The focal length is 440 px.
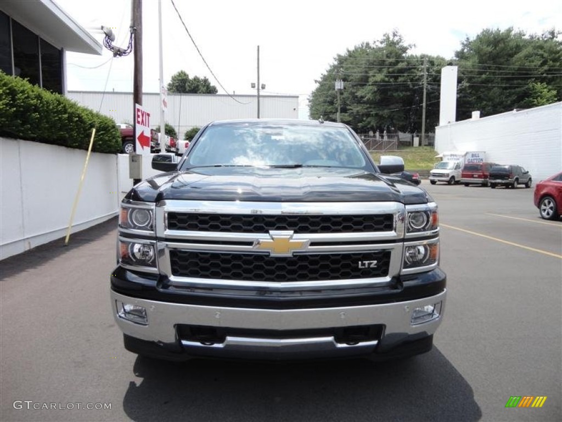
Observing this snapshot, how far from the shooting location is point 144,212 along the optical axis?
9.12 ft

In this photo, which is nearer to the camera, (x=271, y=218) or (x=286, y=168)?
(x=271, y=218)

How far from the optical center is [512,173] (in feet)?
98.0

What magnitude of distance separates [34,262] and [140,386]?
4755mm

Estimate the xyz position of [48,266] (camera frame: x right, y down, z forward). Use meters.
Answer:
(-3.56, 0.84, 6.72)

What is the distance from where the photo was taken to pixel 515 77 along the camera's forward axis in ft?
187

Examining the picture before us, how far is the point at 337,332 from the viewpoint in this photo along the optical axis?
2623mm

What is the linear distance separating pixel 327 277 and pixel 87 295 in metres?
3.70

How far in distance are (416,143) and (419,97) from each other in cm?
1014

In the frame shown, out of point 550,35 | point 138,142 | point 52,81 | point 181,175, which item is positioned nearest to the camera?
point 181,175

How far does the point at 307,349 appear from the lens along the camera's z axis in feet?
8.47

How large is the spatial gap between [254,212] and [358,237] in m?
0.65

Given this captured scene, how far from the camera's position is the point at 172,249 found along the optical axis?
271 centimetres

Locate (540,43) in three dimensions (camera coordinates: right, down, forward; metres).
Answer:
(34.40, -22.12, 58.22)

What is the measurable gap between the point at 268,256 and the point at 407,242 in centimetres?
89

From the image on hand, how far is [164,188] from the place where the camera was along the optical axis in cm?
287

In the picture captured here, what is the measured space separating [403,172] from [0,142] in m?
6.20

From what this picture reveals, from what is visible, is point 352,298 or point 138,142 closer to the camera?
point 352,298

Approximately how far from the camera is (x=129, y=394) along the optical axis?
304cm

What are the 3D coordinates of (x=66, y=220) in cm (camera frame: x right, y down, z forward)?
(-449, 19, 920)

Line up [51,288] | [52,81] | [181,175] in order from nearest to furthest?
[181,175], [51,288], [52,81]

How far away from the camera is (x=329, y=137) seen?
15.0 feet

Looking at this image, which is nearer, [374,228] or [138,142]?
[374,228]
